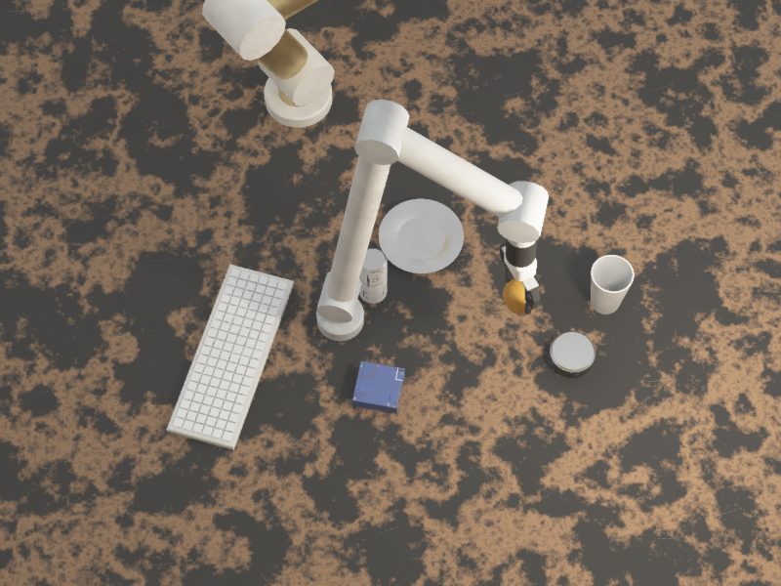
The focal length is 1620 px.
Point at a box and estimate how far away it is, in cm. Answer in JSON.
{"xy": [378, 387], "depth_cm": 299.6}
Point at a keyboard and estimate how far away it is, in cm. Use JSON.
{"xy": [230, 357], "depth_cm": 303.3}
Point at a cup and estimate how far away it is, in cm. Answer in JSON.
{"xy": [609, 282], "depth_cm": 309.8}
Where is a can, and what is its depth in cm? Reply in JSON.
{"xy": [374, 276], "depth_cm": 300.2}
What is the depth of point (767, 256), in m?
3.155
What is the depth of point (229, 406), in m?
2.989
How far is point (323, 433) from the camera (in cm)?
298.4
